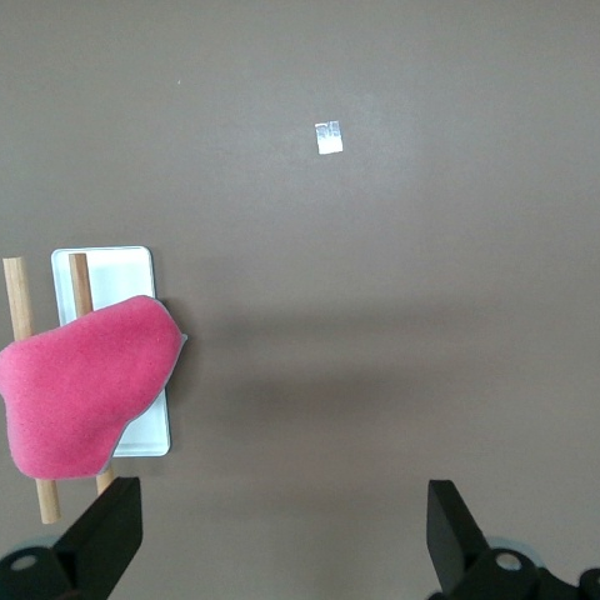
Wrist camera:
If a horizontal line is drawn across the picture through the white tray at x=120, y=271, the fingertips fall below it.
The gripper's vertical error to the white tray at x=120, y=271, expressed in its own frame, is 6.7 centimetres up.
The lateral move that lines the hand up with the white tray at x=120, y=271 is 20.1 centimetres left.
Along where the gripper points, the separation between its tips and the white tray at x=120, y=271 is 35.9 centimetres.
